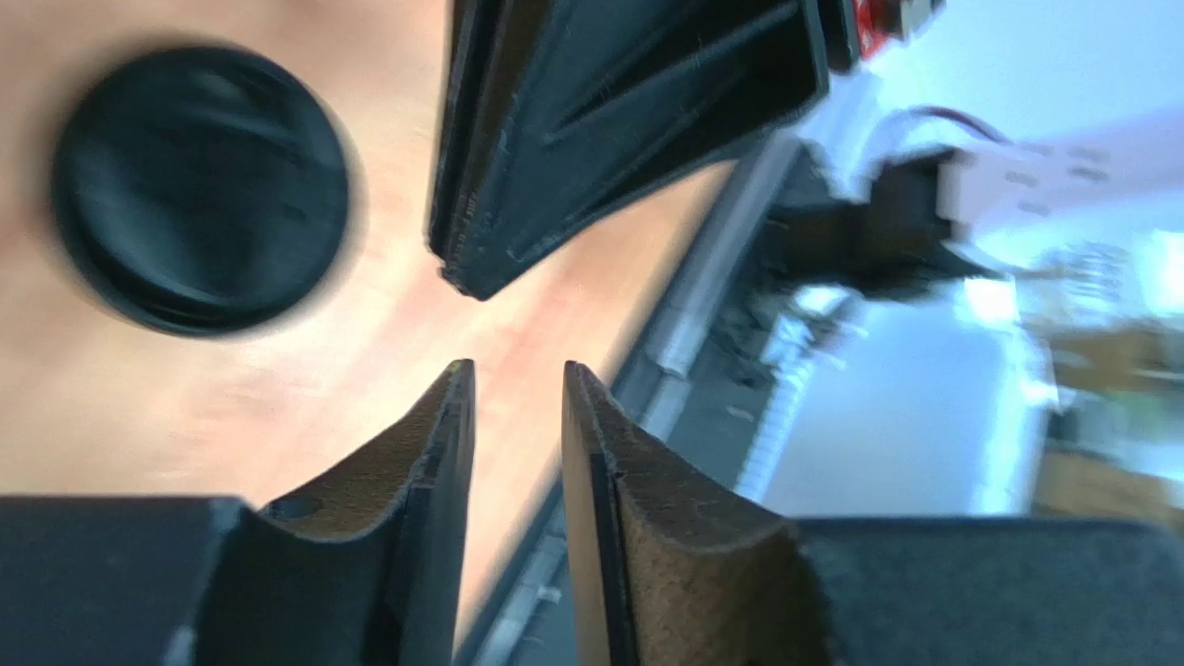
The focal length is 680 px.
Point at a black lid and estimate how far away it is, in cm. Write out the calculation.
Position in the image: (198, 158)
Edges: (199, 46), (199, 335)
Span in pixels = 335 - 46 = 289 px
Actual span ≈ 8.3 cm
Distance from the camera = focal length × actual span / span in pixels = 680 × 8.3 / 289 = 19.5 cm
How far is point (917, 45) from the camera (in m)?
0.67
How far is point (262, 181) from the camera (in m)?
0.20
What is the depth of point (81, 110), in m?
0.18
